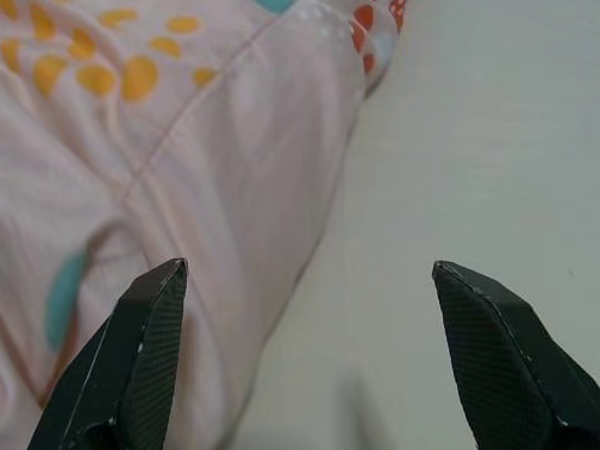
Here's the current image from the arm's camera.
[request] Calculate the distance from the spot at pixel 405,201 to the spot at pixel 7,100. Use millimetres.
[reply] I get 201 mm.
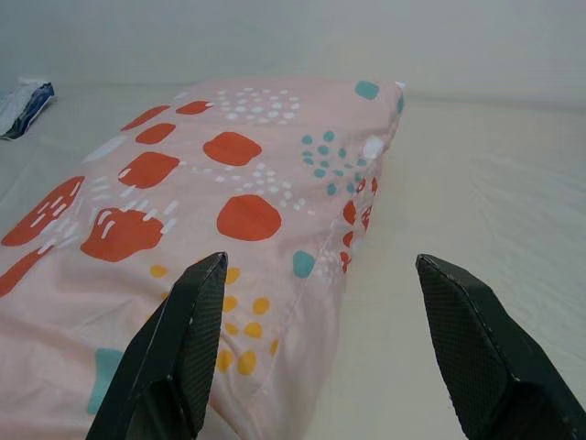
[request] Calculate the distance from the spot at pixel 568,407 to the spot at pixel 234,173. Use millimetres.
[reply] I get 336 mm.
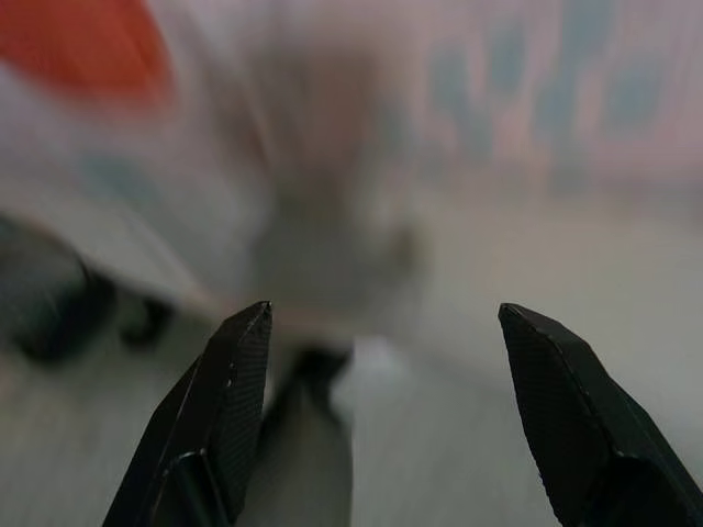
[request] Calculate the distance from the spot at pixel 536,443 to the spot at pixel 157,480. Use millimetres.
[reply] I get 71 mm.
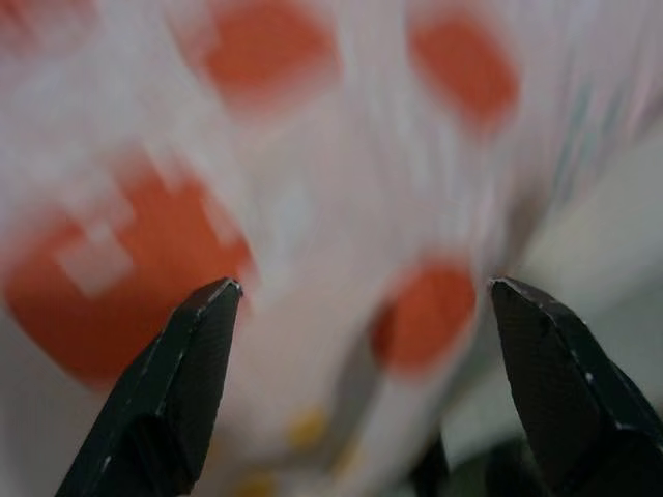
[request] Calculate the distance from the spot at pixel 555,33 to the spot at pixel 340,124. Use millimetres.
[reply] I get 143 mm.
